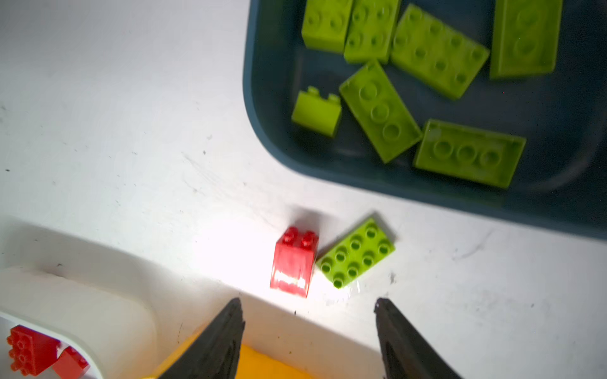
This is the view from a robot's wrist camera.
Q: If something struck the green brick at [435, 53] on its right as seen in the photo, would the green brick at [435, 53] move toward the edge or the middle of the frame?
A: the middle
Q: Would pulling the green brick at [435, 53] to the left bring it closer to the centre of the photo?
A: yes
